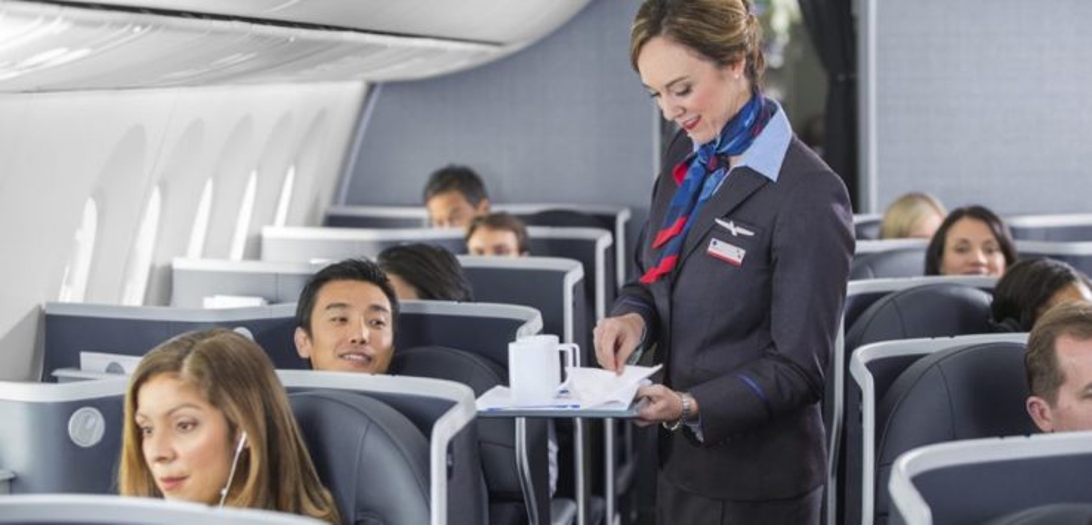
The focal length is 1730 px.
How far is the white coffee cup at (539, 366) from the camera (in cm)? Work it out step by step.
Endpoints: (543, 334), (543, 406)
Real span ≈ 14.1 cm
Apparent span = 406 − 334 = 72 px
Depth = focal length × real span ÷ apparent span = 1730 × 14.1 ÷ 72 = 338.8 cm
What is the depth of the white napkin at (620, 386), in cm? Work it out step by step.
Endpoints: (567, 370), (661, 368)
Real span ≈ 18.0 cm
Apparent span = √((661 − 567)² + (370 − 368)²) = 94 px
Depth = focal length × real span ÷ apparent span = 1730 × 18.0 ÷ 94 = 331.3 cm
